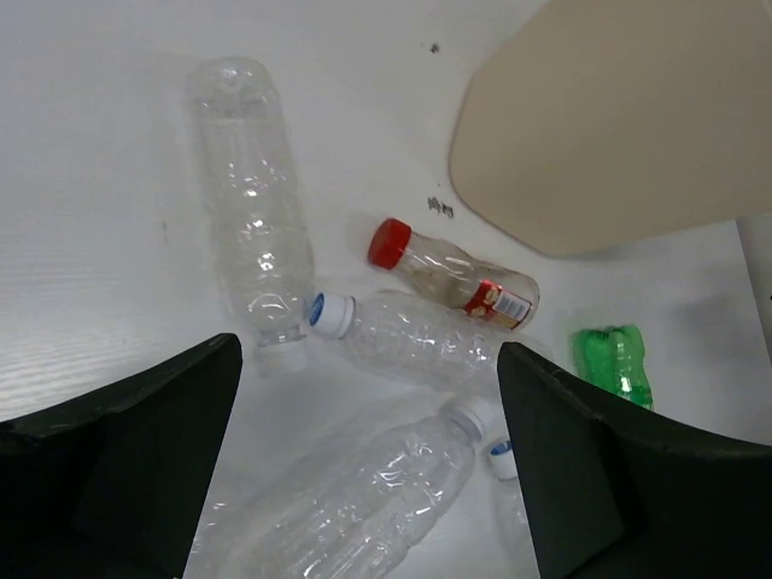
(1) how wide the white cap @ [331, 316] is?
Solution: The true width of the white cap @ [331, 316] is 29 mm.
(2) Can you see whether the white cap @ [331, 316] or the green bottle is farther from the camera?
Solution: Of the pair the white cap @ [331, 316] and the green bottle, the one farther out is the green bottle.
